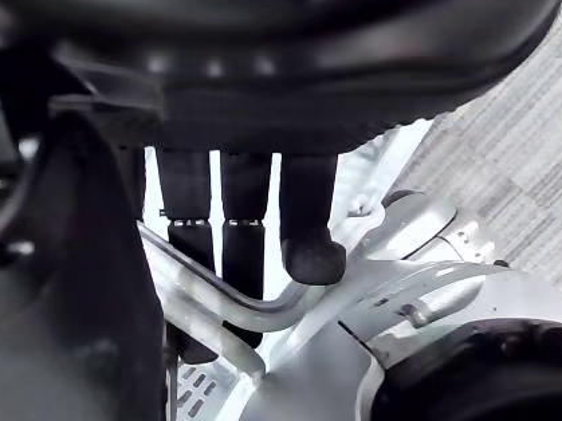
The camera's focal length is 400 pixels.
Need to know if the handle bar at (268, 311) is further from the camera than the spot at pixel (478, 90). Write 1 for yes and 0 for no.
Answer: 1
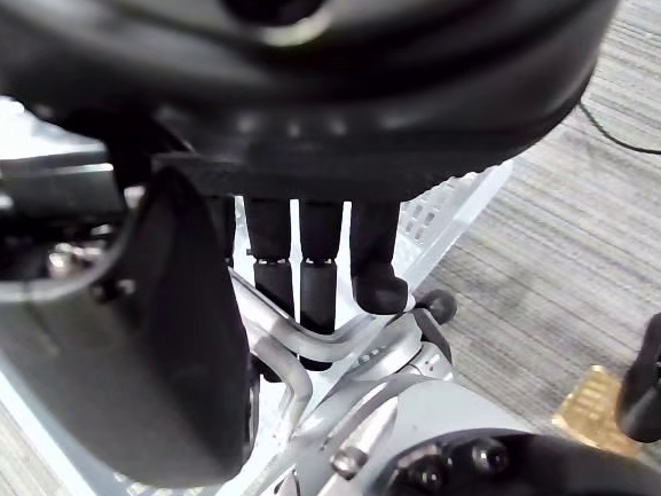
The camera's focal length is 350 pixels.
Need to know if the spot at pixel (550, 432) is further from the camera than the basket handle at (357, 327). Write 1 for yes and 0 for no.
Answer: 1
